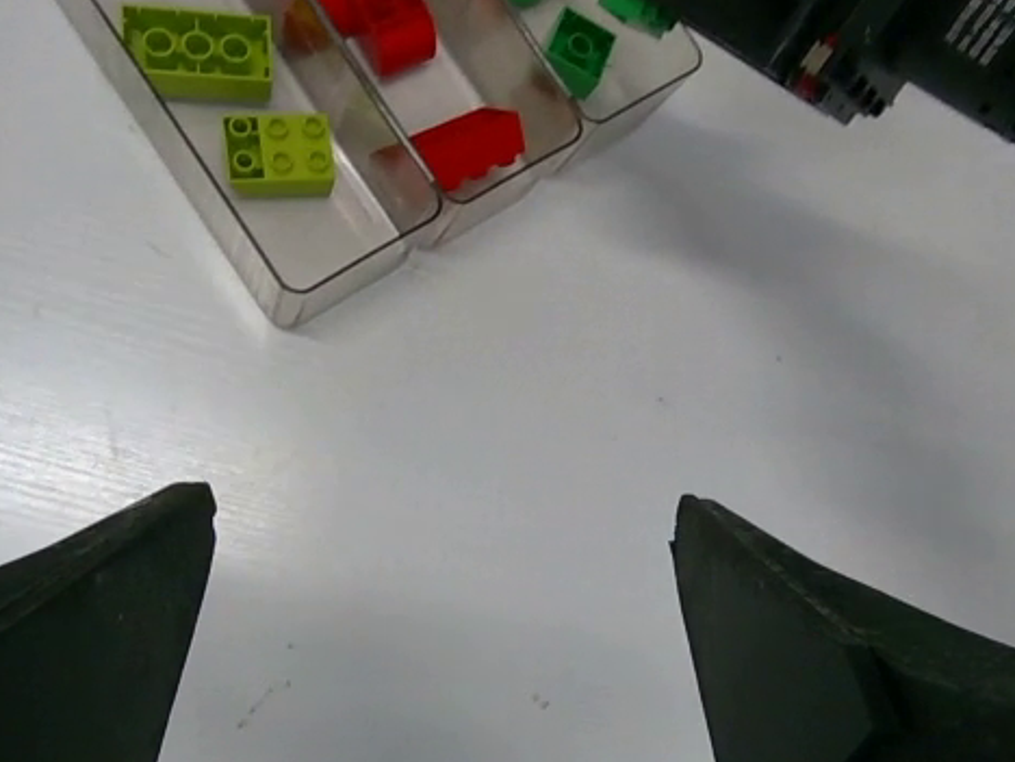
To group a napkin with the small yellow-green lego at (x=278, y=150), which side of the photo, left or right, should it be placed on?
left
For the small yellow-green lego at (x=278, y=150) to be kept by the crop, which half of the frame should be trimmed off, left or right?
right
